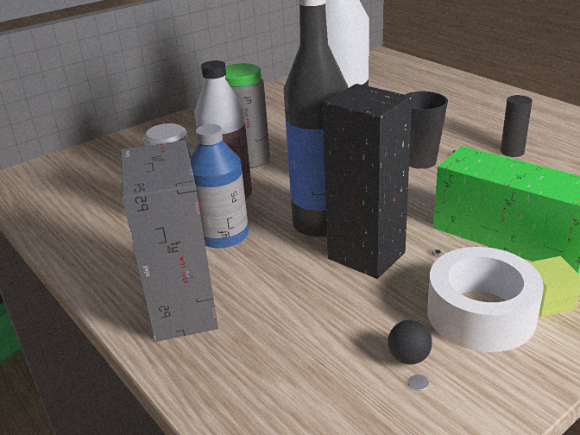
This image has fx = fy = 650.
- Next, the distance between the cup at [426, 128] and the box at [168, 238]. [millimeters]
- ~455 millimetres.
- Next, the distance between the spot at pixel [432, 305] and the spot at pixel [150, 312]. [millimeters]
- ~288 millimetres.
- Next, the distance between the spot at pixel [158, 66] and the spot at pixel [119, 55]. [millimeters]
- ~75 millimetres.
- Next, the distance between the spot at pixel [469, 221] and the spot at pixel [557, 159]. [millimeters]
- ~270 millimetres.
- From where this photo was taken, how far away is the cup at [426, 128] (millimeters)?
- ~923 millimetres.
